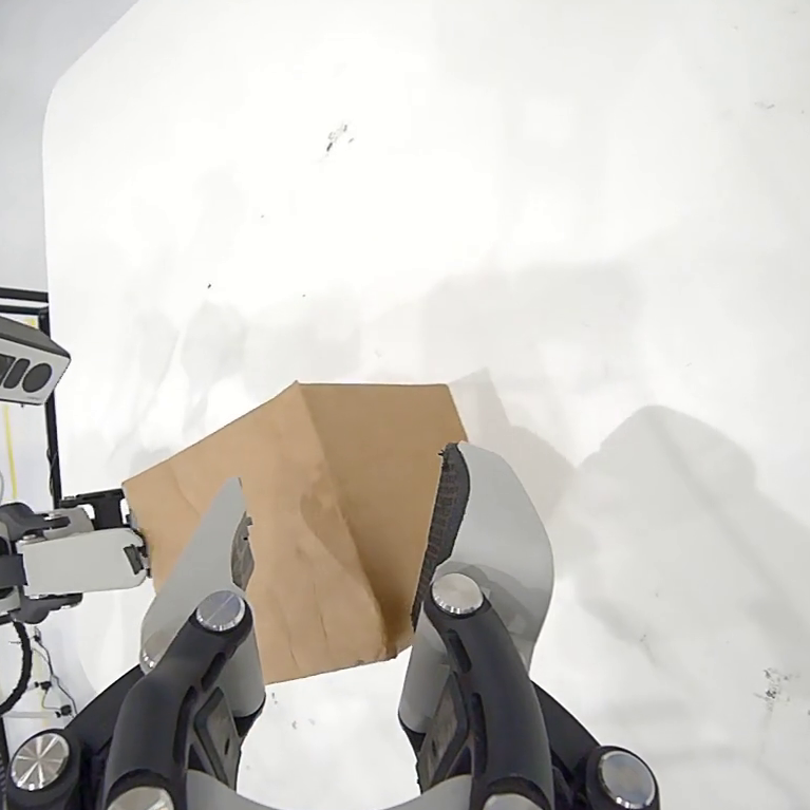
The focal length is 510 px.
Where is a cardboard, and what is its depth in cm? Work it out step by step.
Position in the image: (338, 469)
Edges: (274, 398), (359, 663)
Span in the image = sqrt((359 - 274)**2 + (663 - 398)**2) = 278 px
True span ~ 7.1 cm
Distance from the camera = focal length * true span / span in the image = 510 * 7.1 / 278 = 13.0 cm
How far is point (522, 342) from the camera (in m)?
0.177
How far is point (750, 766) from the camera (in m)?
0.142
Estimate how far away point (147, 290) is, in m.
0.360
